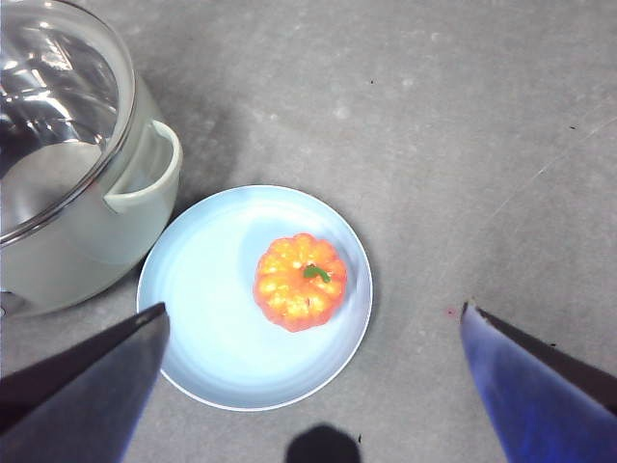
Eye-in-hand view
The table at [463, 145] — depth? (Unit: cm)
Approximately 47.3 cm.
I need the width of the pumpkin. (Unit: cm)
The pumpkin: about 7.5 cm.
